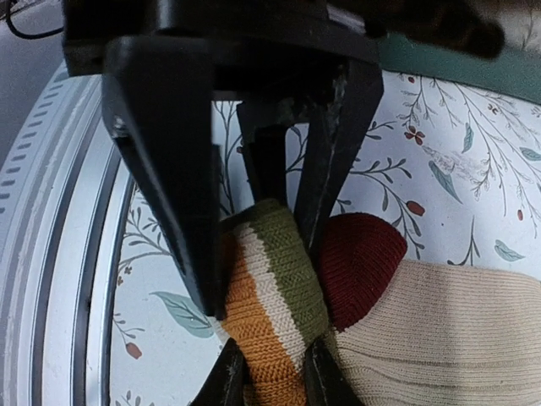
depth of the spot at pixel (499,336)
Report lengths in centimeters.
The distance between the lens and the spot at pixel (499,336) is 10.3 cm.
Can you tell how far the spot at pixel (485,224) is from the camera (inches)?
From the lens, the spot at pixel (485,224) is about 5.4 in away.
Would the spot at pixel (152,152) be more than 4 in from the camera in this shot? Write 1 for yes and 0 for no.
0
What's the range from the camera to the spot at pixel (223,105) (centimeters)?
In camera coordinates, the spot at pixel (223,105) has a depth of 17.6 cm.
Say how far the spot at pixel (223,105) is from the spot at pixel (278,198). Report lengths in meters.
The segment joining the spot at pixel (223,105) and the spot at pixel (278,198) has a length of 0.092 m.
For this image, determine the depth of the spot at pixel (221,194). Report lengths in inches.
In camera coordinates, the spot at pixel (221,194) has a depth of 5.7 in.
